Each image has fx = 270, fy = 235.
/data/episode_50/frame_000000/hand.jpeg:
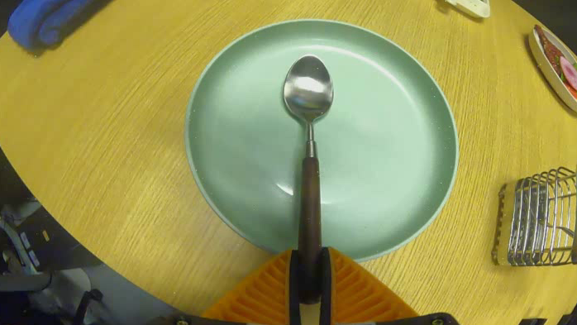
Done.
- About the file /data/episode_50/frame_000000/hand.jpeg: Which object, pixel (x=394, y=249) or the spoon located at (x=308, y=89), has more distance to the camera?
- The spoon located at (x=308, y=89)
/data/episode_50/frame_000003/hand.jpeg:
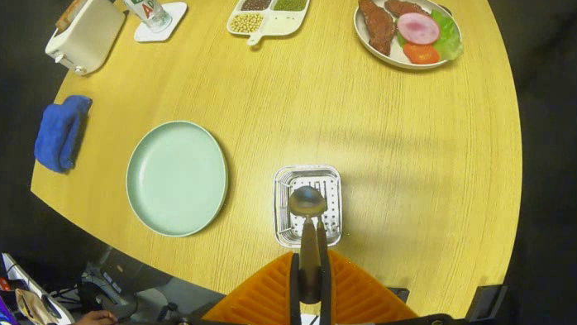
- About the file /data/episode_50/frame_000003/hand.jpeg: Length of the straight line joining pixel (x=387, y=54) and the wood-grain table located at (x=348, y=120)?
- 15.1 cm
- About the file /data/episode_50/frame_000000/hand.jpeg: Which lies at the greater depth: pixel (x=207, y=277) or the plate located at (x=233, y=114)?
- The plate located at (x=233, y=114)
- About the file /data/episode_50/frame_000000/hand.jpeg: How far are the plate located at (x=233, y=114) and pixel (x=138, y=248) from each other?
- 13.2 cm
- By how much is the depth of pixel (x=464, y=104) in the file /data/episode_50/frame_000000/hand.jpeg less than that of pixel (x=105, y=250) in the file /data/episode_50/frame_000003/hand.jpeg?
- 86.1 cm
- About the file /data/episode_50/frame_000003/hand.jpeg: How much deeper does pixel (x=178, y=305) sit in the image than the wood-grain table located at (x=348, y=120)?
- 79.4 cm
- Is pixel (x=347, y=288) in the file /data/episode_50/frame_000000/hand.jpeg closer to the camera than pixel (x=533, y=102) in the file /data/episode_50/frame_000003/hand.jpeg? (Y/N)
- Y
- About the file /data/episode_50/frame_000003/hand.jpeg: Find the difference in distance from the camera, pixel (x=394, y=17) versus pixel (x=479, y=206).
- 7.9 cm
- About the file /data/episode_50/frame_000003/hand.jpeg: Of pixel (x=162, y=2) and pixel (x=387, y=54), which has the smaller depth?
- Pixel (x=387, y=54)
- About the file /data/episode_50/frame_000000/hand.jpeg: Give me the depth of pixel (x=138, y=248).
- 16.1 cm
